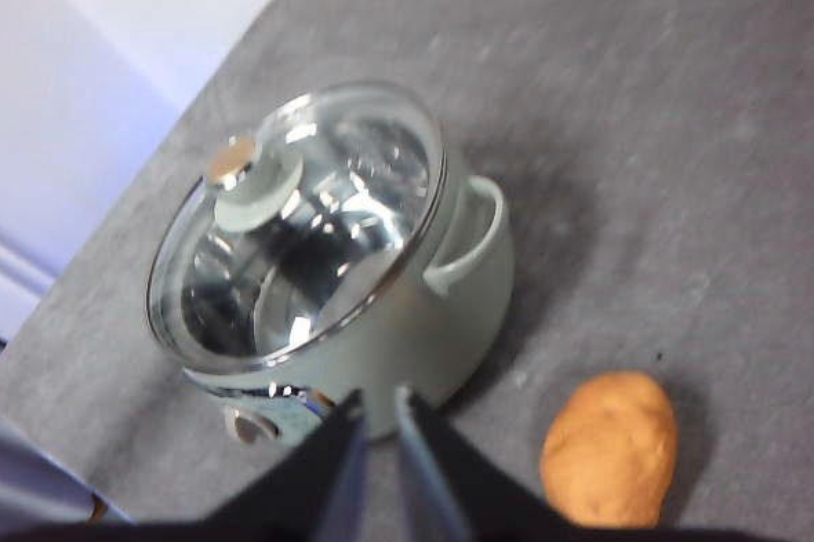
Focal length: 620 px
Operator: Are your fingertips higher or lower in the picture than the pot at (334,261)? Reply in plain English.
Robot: In the picture, the fingertips appear lower than the pot at (334,261).
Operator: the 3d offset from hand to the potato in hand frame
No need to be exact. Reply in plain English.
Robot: 114 mm to the right, 116 mm down and 146 mm forward from the fingertips.
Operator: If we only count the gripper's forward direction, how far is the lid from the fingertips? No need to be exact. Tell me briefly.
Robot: 373 mm along the approach axis.
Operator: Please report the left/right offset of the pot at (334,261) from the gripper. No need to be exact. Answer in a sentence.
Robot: I'd say 40 mm to the left.
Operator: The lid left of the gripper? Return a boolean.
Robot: True
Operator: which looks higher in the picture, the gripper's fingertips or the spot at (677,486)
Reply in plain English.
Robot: In the picture, the gripper's fingertips appear higher than the spot at (677,486).
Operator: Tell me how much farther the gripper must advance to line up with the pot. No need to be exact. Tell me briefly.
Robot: Roughly 374 mm.
